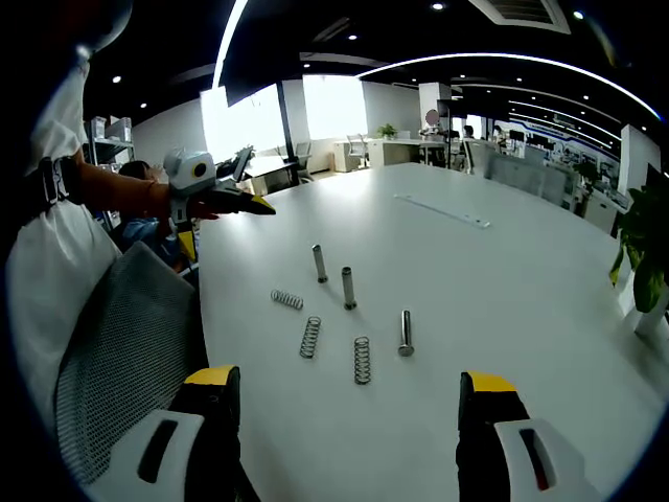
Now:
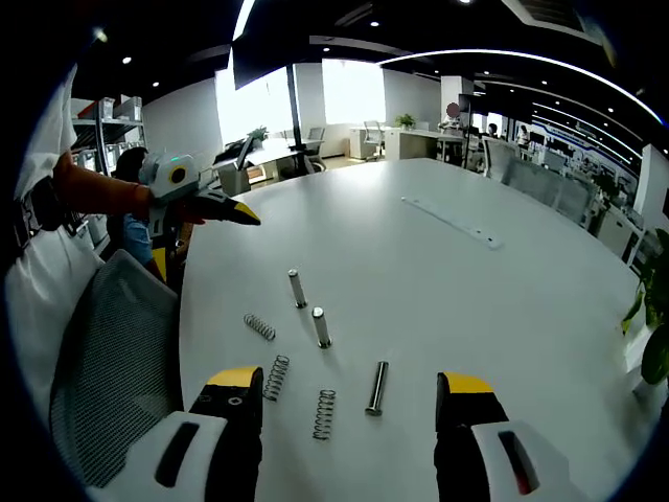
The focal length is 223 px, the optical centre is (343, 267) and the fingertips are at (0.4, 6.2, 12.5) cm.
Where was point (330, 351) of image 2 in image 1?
[356, 311]
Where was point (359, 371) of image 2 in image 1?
[384, 324]
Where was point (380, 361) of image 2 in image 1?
[403, 310]
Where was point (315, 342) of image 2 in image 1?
[340, 306]
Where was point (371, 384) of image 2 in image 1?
[399, 328]
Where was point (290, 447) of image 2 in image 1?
[332, 393]
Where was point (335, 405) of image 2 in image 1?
[369, 350]
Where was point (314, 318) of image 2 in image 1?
[343, 277]
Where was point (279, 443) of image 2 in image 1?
[321, 392]
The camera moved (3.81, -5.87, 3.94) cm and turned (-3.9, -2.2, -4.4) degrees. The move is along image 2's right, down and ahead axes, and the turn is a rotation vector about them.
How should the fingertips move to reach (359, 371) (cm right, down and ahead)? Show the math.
Match in image 1: (384, 324)
Lens distortion: too large to triangulate
Estimated depth ≈ 21.9 cm
Right of the camera ≈ 1.7 cm
Down from the camera ≈ 11.1 cm
From the fingertips = (right, down, depth) − fingertips = (1.7, 11.1, 21.9) − (0.4, 6.2, 12.5) = (1.3, 4.9, 9.4) cm
Between the fingers? no
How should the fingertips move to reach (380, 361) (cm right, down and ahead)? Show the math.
Match in image 1: (403, 310)
Lens distortion: small
With the camera's turn undone = (403, 310) rotated by (3.9, 2.2, 4.4) degrees = (409, 300)
Parallax in y = 300 − 361 = -61 px
Pixels from centre = 300 − 267 = 33 px
Depth = (focal length × move down − pixels from centre × move ahead) / parallax = (223 × (-5.87) − 33 × 3.94) / (-61) = (-1309.01 − 130.02) / (-61) = -1439.03 / (-61) = 23.6 cm
Right of the camera ≈ 4.3 cm
Down from the camera ≈ 10.6 cm
From the fingertips = (right, down, depth) − fingertips = (4.3, 10.6, 23.6) − (0.4, 6.2, 12.5) = (3.9, 4.4, 11.1) cm
Between the fingers? no
